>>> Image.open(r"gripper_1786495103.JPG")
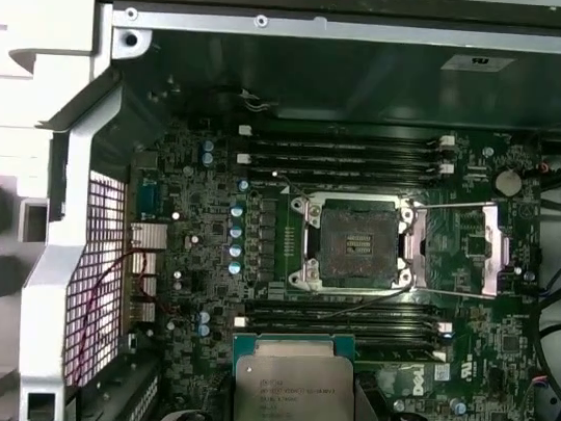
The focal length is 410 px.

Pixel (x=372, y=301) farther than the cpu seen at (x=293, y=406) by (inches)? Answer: approximately 6.4 inches
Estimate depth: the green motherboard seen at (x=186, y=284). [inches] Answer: approximately 11.7 inches
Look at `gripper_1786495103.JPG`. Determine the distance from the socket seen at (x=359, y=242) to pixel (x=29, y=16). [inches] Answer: approximately 9.4 inches
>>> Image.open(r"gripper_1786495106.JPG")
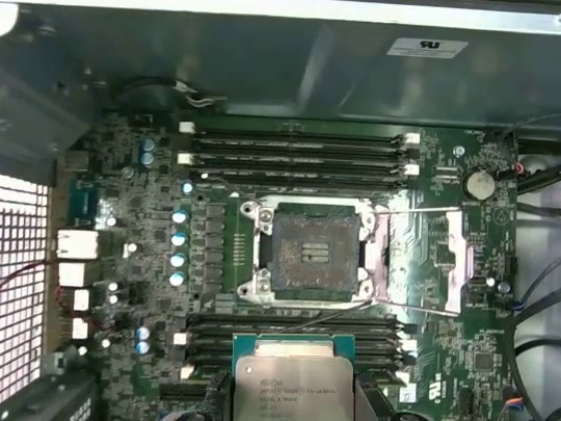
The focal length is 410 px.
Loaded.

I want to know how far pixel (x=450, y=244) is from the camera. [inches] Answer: approximately 9.3 inches
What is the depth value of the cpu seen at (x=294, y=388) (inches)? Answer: approximately 5.7 inches
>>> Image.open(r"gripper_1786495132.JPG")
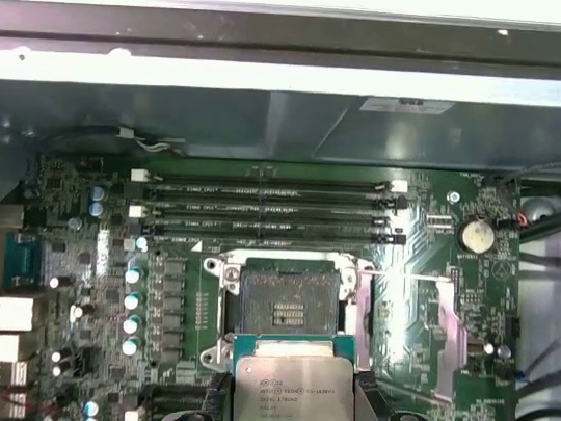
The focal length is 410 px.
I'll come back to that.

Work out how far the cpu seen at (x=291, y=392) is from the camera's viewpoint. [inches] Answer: approximately 5.7 inches
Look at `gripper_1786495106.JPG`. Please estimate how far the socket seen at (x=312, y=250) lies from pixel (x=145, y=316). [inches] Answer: approximately 4.7 inches
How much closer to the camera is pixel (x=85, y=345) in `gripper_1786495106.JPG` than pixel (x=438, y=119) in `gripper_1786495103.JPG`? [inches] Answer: 1.7 inches
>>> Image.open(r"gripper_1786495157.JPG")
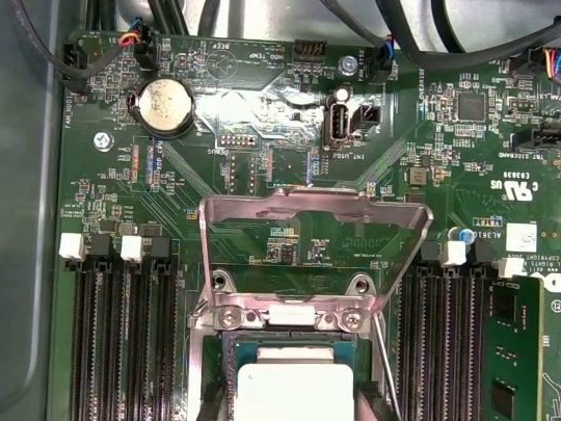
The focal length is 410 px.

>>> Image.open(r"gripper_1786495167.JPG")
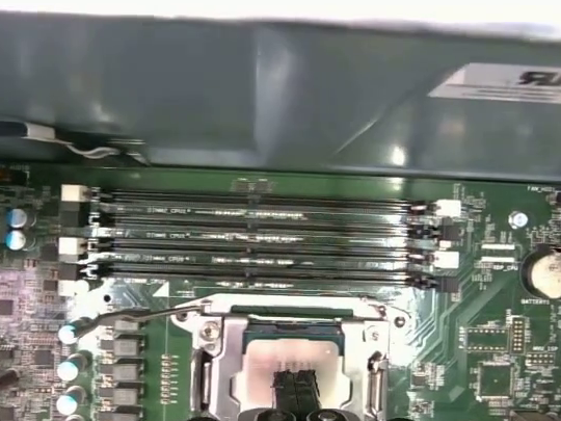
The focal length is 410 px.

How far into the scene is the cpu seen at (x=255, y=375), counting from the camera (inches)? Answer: approximately 6.6 inches
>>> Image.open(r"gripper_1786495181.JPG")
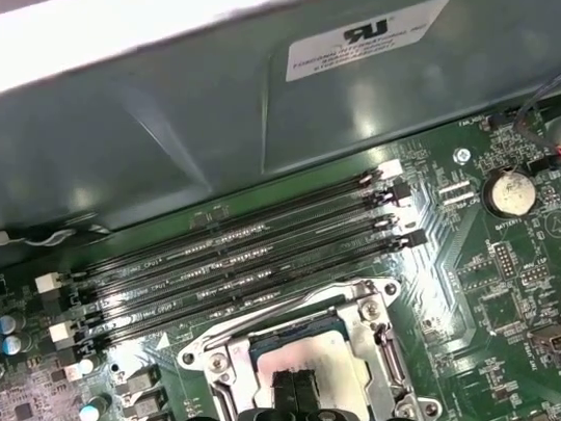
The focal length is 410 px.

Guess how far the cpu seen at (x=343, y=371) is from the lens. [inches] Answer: approximately 6.8 inches
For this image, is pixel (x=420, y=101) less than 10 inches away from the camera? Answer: yes
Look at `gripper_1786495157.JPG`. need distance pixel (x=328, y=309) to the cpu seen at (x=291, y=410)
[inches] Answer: approximately 1.5 inches
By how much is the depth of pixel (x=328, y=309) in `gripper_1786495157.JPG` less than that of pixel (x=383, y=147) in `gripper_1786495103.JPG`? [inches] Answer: 6.2 inches
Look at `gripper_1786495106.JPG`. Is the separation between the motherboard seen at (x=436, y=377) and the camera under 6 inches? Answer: no
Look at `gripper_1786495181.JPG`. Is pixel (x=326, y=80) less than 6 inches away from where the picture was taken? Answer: yes
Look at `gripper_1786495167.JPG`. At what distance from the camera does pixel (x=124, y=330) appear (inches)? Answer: approximately 6.6 inches
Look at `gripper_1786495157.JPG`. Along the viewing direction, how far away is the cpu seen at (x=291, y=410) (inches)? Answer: approximately 5.7 inches
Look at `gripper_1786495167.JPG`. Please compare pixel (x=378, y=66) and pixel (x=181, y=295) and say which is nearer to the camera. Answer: pixel (x=378, y=66)
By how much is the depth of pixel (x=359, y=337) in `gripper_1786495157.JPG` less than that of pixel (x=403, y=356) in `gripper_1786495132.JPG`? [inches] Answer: 3.6 inches
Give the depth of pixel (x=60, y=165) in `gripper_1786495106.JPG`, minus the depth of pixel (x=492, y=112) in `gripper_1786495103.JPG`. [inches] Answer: -1.5 inches
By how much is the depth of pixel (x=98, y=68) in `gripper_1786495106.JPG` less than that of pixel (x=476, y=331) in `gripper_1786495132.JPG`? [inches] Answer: 2.0 inches
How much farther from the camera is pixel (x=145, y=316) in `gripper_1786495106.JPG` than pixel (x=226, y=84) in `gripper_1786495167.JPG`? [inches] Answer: 7.4 inches
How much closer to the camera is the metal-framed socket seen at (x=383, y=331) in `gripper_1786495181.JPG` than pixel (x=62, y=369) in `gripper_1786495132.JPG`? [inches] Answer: 1.9 inches
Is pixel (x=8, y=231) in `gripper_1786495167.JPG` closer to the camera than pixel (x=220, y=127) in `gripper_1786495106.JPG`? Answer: yes
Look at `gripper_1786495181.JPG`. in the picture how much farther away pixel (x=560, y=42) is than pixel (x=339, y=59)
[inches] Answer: approximately 1.7 inches
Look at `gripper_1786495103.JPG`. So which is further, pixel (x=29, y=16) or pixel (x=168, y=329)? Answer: pixel (x=168, y=329)
